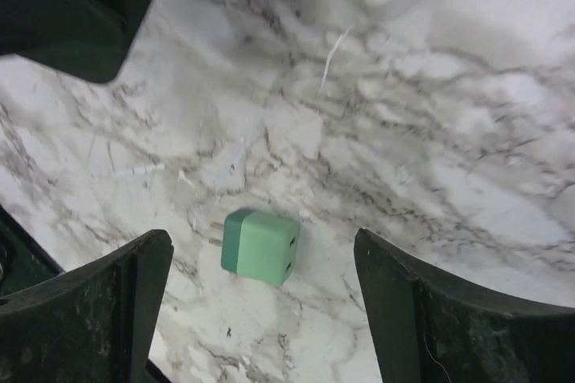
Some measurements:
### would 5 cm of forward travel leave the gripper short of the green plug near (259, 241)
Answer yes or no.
no

